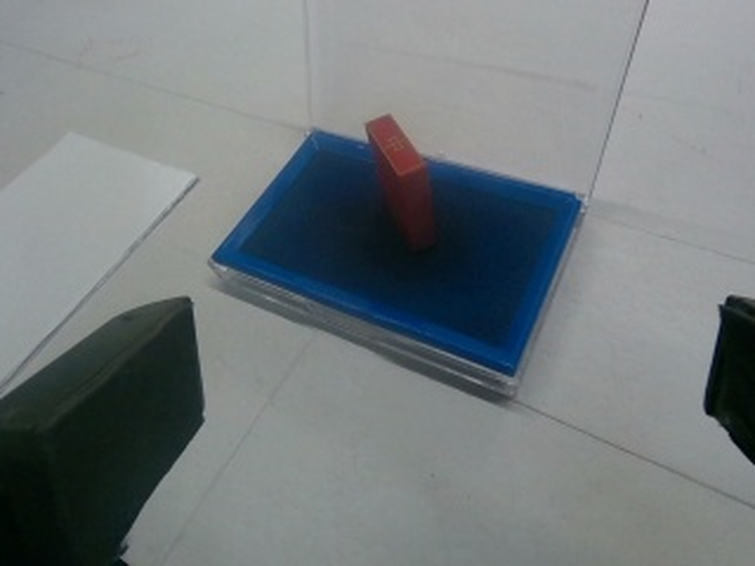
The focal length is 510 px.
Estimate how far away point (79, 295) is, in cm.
23.5
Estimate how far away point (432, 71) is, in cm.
22.5
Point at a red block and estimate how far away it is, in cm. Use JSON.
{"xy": [404, 178], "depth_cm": 17.0}
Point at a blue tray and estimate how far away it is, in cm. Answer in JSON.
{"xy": [442, 303], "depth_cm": 19.0}
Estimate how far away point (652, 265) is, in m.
0.20
